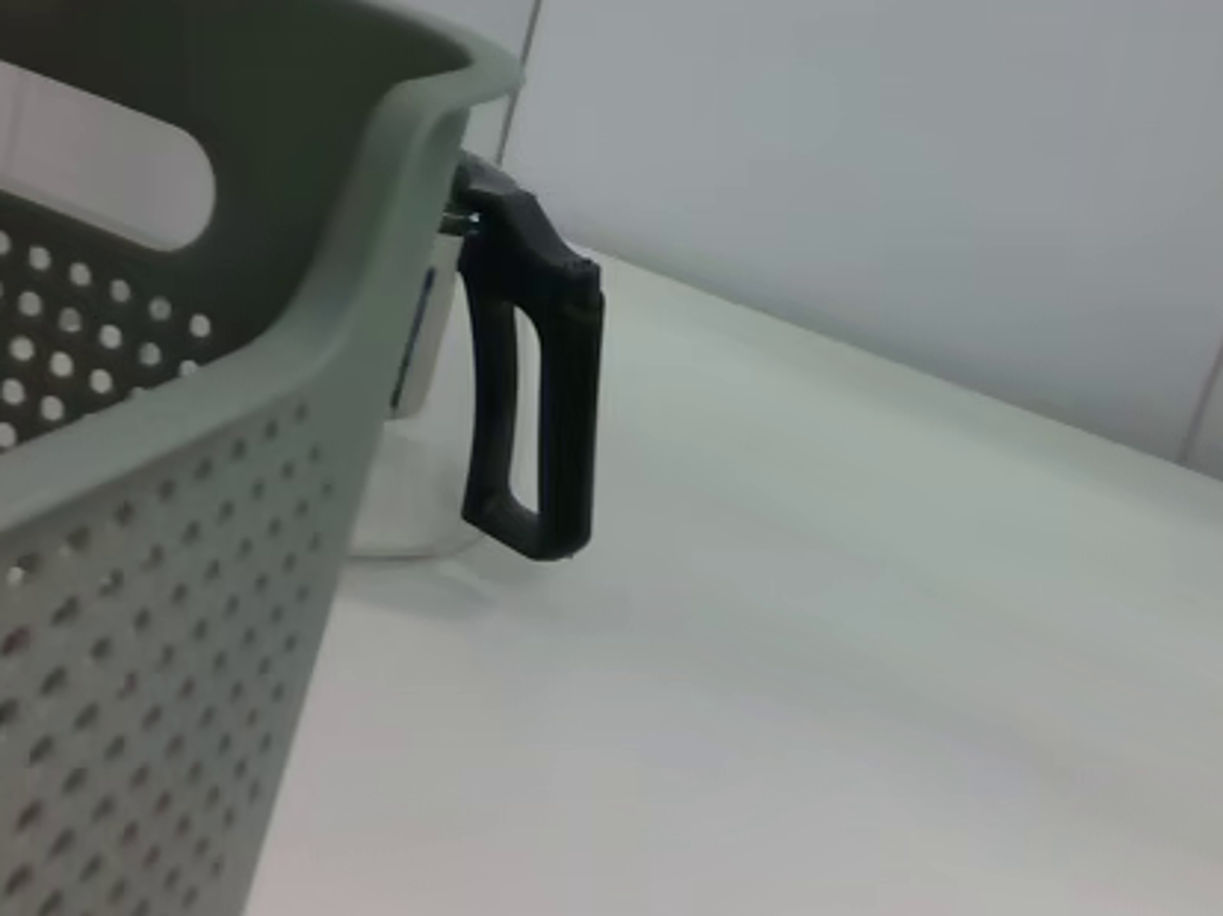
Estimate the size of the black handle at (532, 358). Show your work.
True span: about 10.9 cm
Edges: (528, 194), (539, 560)
Span in the image = sqrt((539 - 528)^2 + (560 - 194)^2) = 366 px
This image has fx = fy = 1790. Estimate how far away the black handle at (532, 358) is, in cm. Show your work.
Distance = focal length * true span / span in the image = 1790 * 10.9 / 366 = 53.3 cm
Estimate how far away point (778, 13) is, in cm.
90.0
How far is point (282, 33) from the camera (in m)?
0.347
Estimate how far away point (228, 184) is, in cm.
35.6
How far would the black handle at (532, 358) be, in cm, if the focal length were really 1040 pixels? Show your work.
Distance = focal length * true span / span in the image = 1040 * 10.9 / 366 = 31.0 cm
